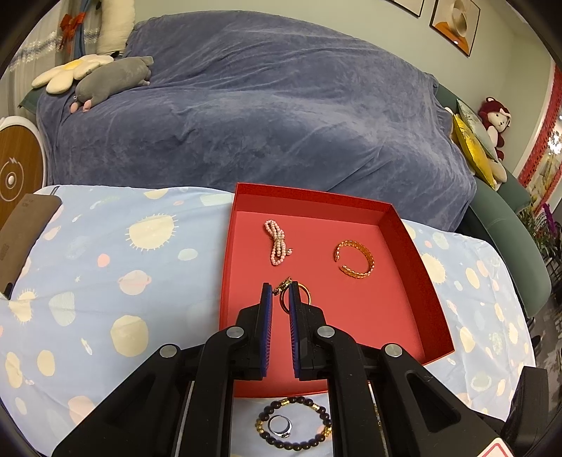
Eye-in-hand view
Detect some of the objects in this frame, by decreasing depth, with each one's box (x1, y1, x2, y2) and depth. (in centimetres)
1. gold ring: [334, 240, 374, 279], 26.8 cm
2. red box: [220, 183, 454, 398], 25.2 cm
3. gold ring: [273, 277, 311, 314], 24.0 cm

